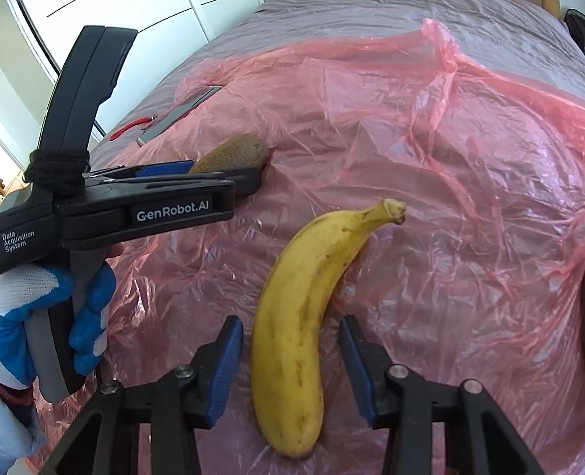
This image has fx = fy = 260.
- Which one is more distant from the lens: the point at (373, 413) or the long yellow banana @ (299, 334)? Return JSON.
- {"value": "long yellow banana @ (299, 334)"}
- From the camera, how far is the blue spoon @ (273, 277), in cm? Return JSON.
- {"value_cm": null}
